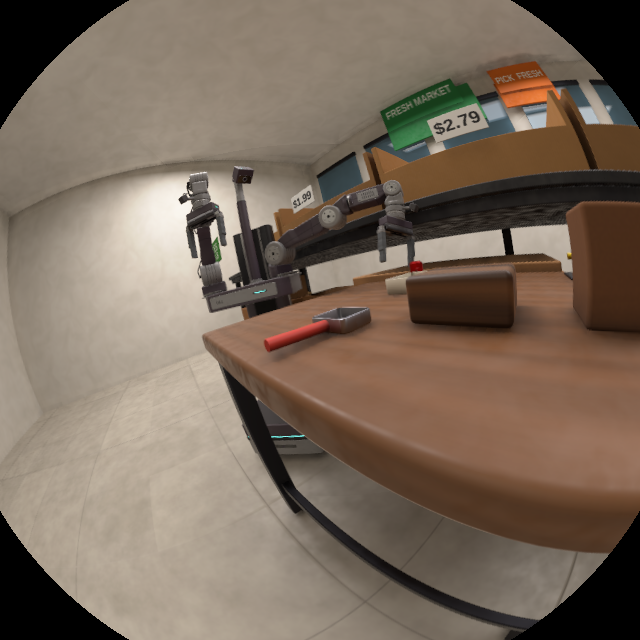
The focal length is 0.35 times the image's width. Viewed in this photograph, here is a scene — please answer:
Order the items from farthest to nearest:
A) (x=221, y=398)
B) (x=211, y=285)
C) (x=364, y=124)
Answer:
(x=364, y=124) > (x=221, y=398) > (x=211, y=285)

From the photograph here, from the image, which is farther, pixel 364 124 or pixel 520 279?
pixel 364 124

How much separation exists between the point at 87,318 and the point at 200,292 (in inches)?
87.84

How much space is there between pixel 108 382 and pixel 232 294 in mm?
3832

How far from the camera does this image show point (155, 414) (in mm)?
1645

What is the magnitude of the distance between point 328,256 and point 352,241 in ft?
2.515

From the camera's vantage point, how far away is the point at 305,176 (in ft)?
15.968

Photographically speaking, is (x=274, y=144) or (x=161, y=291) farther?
(x=274, y=144)

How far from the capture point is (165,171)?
2.901 m

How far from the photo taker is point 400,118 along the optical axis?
2.613m

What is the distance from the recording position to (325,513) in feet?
2.187

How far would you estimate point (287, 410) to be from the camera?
0.596ft

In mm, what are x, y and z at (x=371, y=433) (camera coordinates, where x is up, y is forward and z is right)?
(-61, 107, 27)

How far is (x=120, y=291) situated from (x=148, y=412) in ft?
7.756

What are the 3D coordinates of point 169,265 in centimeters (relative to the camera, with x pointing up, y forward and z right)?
(95.2, 323.4, -262.8)

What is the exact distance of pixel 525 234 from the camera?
209.0cm

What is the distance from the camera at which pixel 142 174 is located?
2.622 meters

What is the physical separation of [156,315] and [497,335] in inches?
165.44

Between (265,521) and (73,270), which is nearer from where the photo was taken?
(265,521)

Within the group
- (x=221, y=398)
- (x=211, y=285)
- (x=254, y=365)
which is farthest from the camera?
(x=221, y=398)

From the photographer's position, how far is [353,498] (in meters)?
0.719

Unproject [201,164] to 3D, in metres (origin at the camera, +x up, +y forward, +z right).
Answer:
(3.135, 3.322, -2.389)

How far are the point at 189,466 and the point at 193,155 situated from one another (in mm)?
4812
